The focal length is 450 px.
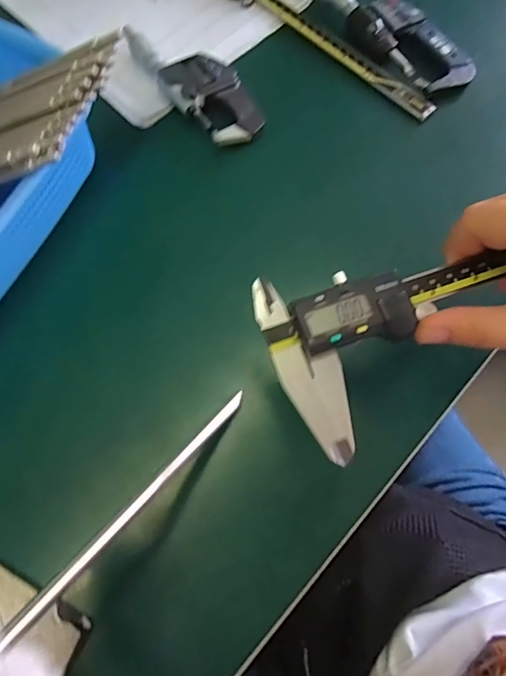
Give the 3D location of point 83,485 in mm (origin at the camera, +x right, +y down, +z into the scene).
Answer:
(-114, 98, 304)

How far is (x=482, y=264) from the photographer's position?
0.800 ft

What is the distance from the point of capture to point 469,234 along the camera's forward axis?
230mm

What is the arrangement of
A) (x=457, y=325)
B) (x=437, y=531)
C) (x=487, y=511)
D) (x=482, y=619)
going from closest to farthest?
(x=457, y=325)
(x=482, y=619)
(x=437, y=531)
(x=487, y=511)

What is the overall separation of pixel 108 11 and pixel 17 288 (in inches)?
11.01

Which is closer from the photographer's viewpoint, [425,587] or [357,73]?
[425,587]

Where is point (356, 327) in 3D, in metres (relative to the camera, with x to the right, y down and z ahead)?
(0.050, -0.005, 0.223)

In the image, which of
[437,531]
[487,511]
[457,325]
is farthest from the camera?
[487,511]

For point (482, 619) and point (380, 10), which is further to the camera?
point (380, 10)

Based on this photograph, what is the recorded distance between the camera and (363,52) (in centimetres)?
37.8

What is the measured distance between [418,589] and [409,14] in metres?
0.46

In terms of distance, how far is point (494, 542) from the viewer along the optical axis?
1.226 ft

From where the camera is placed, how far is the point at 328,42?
38.4 cm

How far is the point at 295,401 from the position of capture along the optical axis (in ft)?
0.73

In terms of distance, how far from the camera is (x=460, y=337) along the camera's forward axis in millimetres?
224

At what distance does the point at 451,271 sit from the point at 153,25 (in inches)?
14.06

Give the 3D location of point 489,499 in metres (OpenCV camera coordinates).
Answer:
(0.236, 0.160, 0.473)

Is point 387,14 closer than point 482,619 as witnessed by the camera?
No

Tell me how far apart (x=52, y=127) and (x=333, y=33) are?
0.26m

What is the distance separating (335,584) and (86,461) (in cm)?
20.0

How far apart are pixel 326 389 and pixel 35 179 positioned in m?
0.22

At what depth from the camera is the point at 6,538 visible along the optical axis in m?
0.28

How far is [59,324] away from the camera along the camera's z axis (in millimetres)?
330
